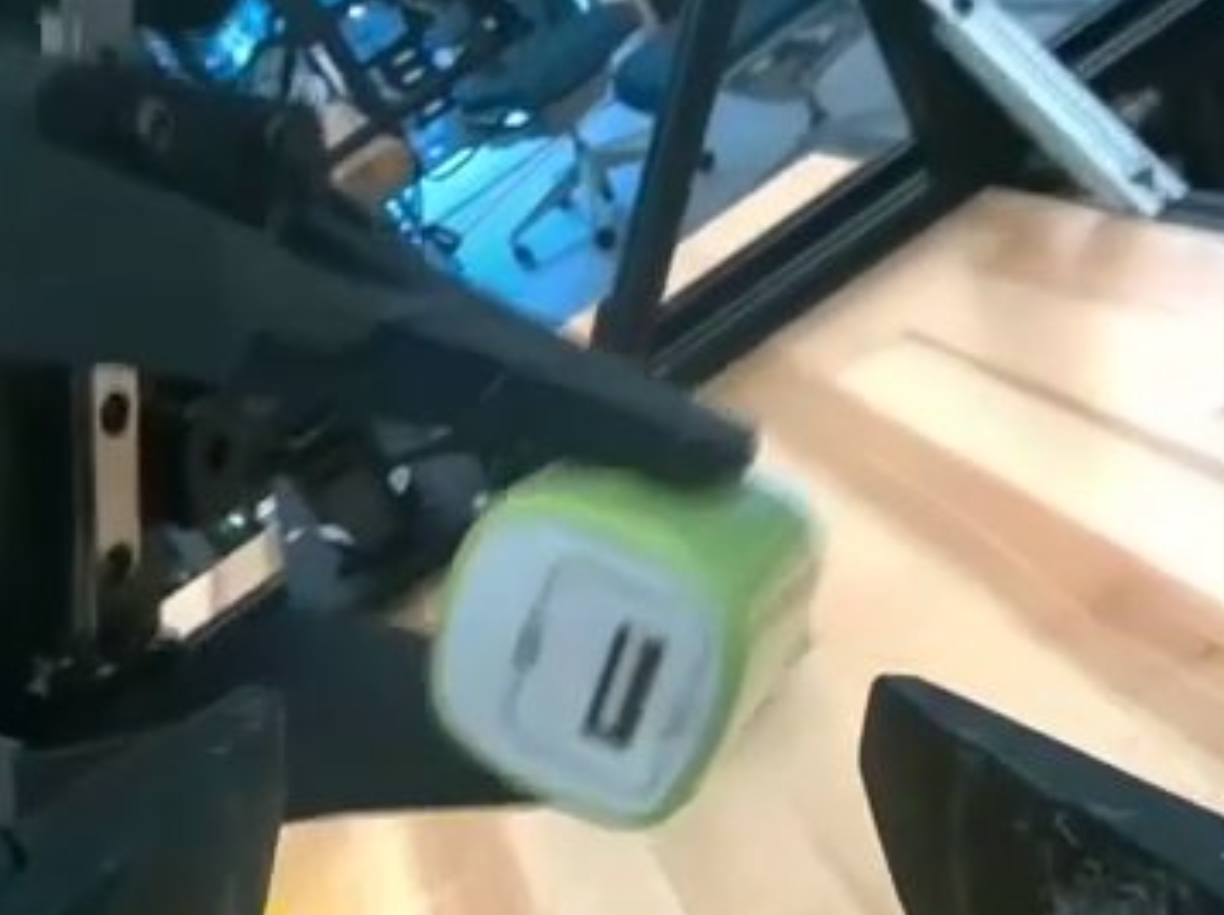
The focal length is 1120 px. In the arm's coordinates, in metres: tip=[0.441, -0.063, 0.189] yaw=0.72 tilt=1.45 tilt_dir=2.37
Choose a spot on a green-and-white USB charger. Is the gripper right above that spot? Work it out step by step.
Green-and-white USB charger: pixel (622, 635)
Where the gripper would land: (589, 735)
Offset right in the picture ≈ 0.009 m
Offset up in the picture ≈ -0.005 m, after correcting for the viewing angle (in raw pixels, the point is above the landing spot)
Picture right, in the arm's axes = (cos(yaw), sin(yaw)) = (cos(0.72), sin(0.72)) = (0.752, 0.659)
Picture up, in the arm's axes = (-sin(yaw), cos(yaw)) = (-0.659, 0.752)
Move = offset right × picture right + offset up × picture up = 0.009 × (0.752, 0.659) + (-0.005) × (-0.659, 0.752) = (0.010, 0.002) m
New position = tip + move = (0.441, -0.063) + (0.010, 0.002) = (0.451, -0.061) m
Length of the move = √(0.010² + 0.002²) = 0.010 m
Lined up (within 0.02 m)? 0.010 < 0.02, so yes
